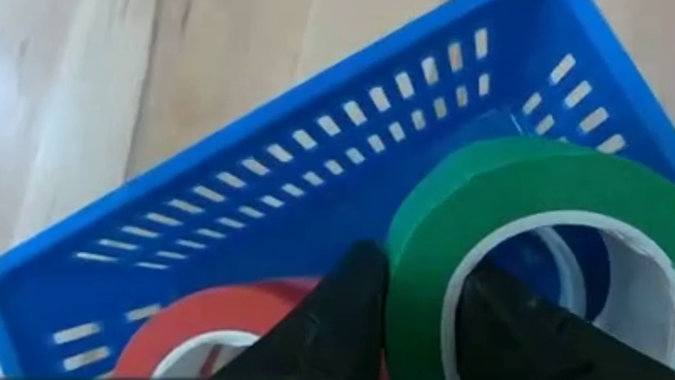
- the green tape roll side relative to gripper (left/right): right
- camera range to the green tape roll: 8.8 cm
- Tool tip up/down in camera frame to the green tape roll: up
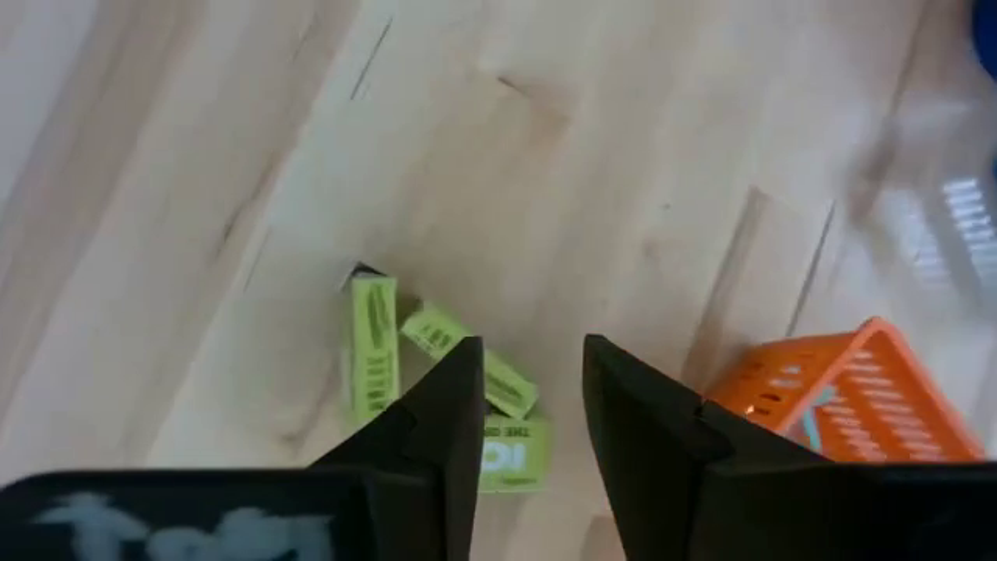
- the orange basket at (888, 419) side relative to gripper (left/right): right
- camera range to the orange basket: 19.8 cm
- Tool tip up/down in camera frame to the orange basket: down
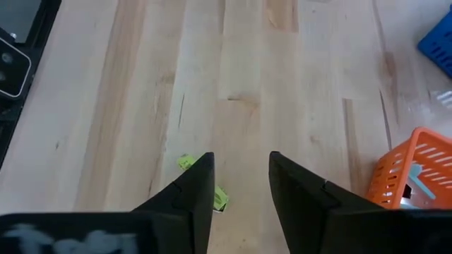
- the blue plastic basket at (435, 44) side relative to gripper (left/right): right
- camera range to the orange basket at (424, 151): 18.8 cm
- Tool tip up/down in camera frame to the blue plastic basket at (435, 44): up
